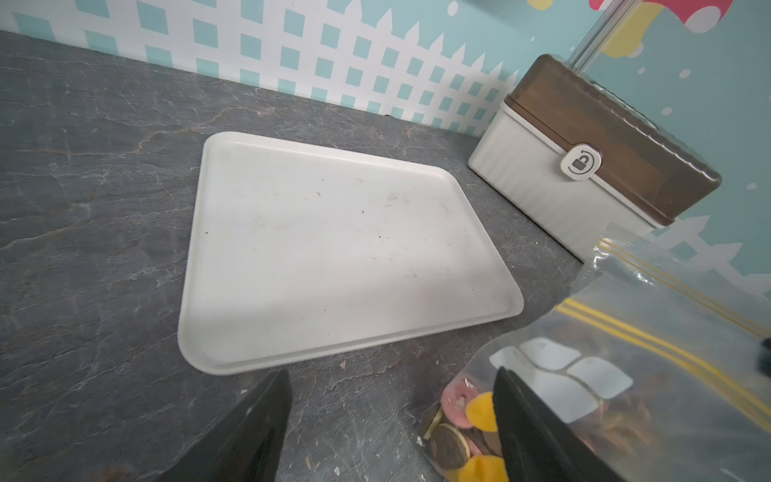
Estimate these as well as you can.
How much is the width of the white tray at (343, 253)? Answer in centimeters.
Maybe 38.9 cm.
